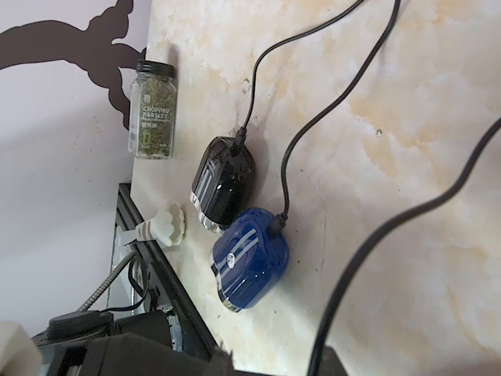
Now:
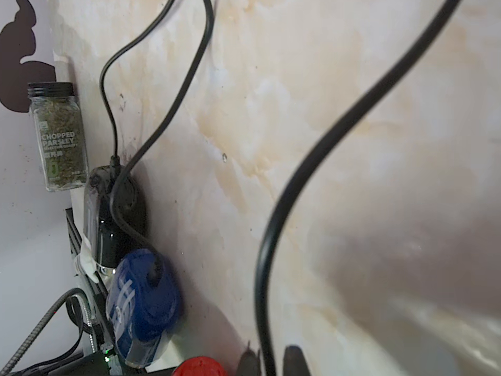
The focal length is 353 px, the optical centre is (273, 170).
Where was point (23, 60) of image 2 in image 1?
[115, 41]
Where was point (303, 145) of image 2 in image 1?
[477, 123]
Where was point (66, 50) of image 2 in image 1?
[171, 38]
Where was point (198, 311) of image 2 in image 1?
[308, 266]
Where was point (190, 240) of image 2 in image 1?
[313, 203]
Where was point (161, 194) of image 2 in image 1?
[282, 164]
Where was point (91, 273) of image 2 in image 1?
[165, 237]
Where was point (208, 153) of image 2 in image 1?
[358, 129]
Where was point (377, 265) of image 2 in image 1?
out of view
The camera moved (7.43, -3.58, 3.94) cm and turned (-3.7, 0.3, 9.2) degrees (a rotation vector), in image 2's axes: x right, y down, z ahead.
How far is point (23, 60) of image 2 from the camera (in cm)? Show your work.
In image 1: (115, 41)
Lens distortion: small, but non-square pixels can throw off triangulation
Depth by eye: about 50.4 cm
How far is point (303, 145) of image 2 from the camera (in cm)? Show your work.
In image 1: (477, 123)
Lens distortion: small
With the camera's turn undone = (477, 123) rotated by (3.7, -0.3, -9.2) degrees = (465, 67)
Parallax in x = 465 - 303 = 162 px
Pixels from centre = 465 - 273 = 192 px
Depth = (focal length * move right - pixels from centre * move ahead) / parallax = (353 * 7.43 - 192 * 3.94) / 162 = (2622.79 - 756.48) / 162 = 1866.31 / 162 = 11.5 cm
